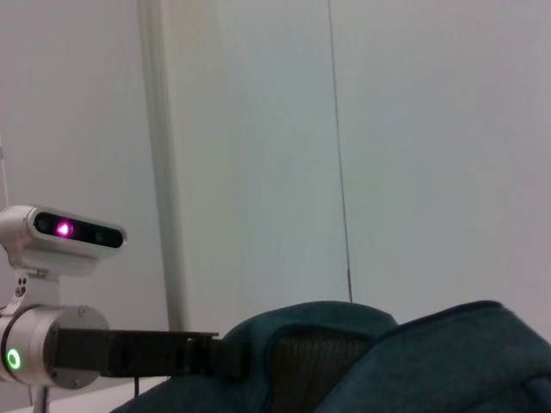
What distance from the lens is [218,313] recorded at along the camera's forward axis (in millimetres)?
1140

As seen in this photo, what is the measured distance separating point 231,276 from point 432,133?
612 millimetres

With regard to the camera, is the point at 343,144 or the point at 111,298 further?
the point at 111,298

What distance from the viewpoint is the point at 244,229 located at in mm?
987

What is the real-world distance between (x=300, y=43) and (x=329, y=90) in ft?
0.34

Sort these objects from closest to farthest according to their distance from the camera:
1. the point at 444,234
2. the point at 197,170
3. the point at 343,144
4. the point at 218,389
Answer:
the point at 218,389 < the point at 444,234 < the point at 343,144 < the point at 197,170

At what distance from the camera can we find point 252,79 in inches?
35.29

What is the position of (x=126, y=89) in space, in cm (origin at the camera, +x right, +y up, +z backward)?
(-38.9, 29.9, -131.7)

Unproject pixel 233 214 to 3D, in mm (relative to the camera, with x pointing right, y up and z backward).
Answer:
(-93, -12, -1023)

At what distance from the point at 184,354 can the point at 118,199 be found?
1103 mm

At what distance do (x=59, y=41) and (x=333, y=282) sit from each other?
96.1 centimetres

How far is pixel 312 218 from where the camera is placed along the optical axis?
0.77 m

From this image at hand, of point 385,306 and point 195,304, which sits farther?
point 195,304

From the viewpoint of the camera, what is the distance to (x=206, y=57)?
1.07m

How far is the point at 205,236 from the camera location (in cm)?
117.9

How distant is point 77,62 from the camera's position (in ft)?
4.22

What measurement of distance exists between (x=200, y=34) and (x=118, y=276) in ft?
2.08

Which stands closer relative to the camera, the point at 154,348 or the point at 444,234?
the point at 154,348

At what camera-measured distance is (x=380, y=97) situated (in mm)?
618

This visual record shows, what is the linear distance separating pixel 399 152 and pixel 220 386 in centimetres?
39.1

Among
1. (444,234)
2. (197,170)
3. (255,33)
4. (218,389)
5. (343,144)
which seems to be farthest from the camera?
(197,170)

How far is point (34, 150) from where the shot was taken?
1277mm

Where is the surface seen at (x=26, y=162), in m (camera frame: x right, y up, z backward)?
(-0.617, 0.113, -1.275)
